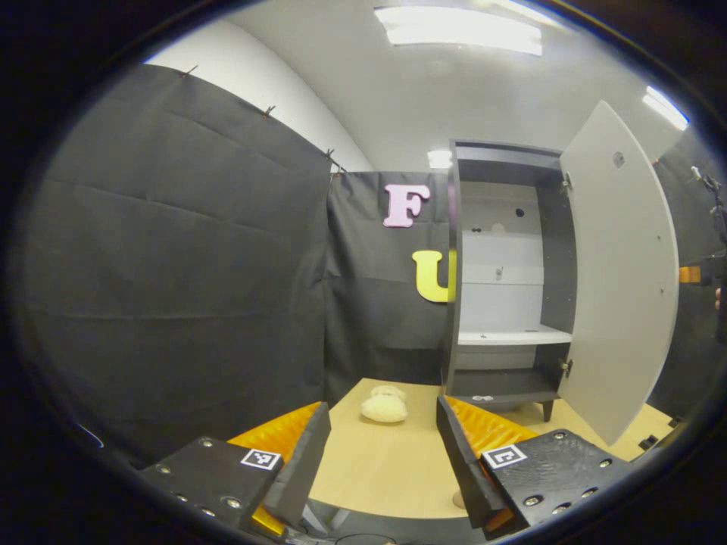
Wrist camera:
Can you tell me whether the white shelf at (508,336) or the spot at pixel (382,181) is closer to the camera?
white shelf at (508,336)

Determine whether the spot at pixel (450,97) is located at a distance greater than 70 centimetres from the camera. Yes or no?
Yes.

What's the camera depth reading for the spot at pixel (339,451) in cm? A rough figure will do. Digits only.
46

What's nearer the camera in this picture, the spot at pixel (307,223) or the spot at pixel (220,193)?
spot at pixel (220,193)

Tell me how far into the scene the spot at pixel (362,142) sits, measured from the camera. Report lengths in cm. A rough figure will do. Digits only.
280

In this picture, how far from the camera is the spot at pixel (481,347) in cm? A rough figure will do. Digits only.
77

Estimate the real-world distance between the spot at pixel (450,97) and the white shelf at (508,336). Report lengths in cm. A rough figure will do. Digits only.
245

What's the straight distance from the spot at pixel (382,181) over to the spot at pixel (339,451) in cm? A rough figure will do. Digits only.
165

